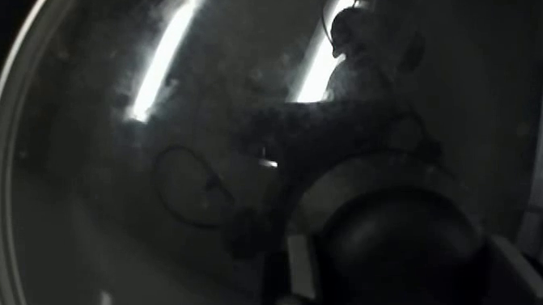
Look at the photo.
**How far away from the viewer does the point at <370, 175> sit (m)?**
0.168 meters

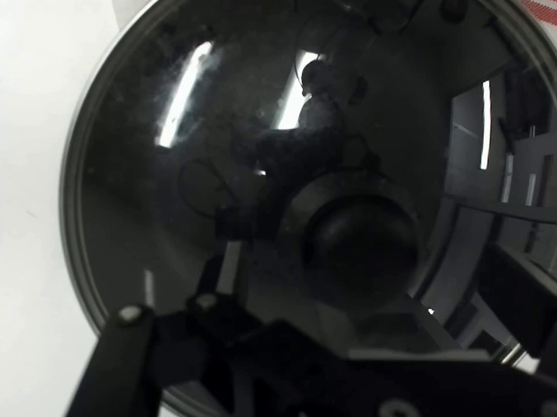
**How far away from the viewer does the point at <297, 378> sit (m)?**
0.083 meters

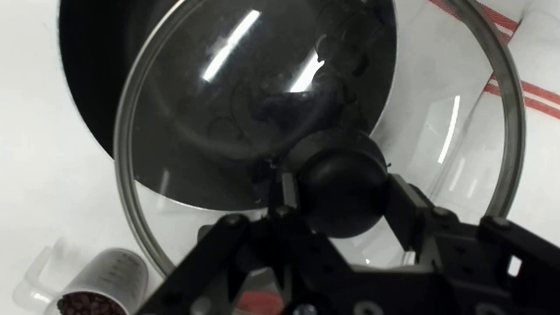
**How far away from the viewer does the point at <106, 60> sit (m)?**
0.274 meters

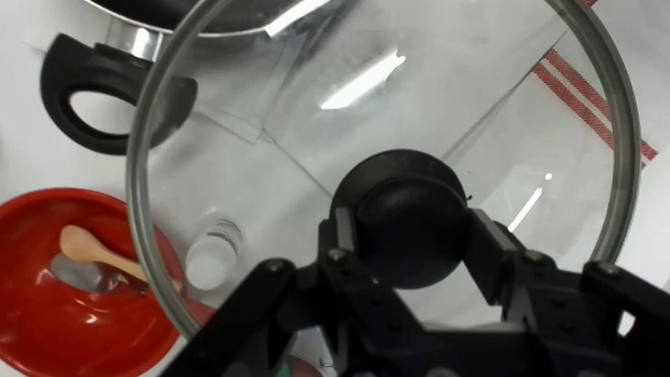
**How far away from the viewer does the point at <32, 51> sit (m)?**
0.320 meters

